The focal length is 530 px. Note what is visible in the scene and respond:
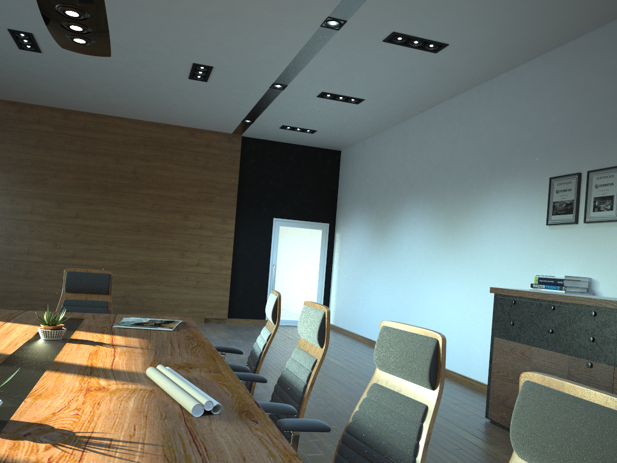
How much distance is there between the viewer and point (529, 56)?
5.74m

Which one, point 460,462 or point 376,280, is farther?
point 376,280

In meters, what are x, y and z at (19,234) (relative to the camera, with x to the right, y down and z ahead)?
(-5.04, -0.37, 9.30)

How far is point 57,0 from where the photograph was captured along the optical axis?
2.66m

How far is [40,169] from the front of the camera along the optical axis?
9.39 meters

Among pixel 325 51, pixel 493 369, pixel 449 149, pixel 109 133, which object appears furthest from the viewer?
pixel 109 133

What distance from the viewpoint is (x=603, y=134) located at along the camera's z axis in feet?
15.8

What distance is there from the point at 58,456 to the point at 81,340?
5.75 feet

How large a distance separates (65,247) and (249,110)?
413 cm

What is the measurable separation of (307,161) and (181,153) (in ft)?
8.38

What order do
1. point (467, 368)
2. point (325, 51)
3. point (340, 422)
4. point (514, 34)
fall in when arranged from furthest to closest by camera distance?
1. point (467, 368)
2. point (325, 51)
3. point (514, 34)
4. point (340, 422)

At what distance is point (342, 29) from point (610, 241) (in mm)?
3248

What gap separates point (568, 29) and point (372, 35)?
6.11 ft

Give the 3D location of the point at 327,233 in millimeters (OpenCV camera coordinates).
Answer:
(396, -483, 11138)

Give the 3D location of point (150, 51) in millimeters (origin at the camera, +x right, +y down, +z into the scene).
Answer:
(-1899, -2465, 6432)

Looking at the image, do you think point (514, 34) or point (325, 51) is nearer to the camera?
point (514, 34)

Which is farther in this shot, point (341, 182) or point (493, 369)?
point (341, 182)

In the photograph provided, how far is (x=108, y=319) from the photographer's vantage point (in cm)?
392

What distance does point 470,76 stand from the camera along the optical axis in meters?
6.43

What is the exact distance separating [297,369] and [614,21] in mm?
4391

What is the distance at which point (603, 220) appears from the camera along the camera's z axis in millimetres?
4720

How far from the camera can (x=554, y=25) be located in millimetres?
4988

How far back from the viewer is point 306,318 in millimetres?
2836
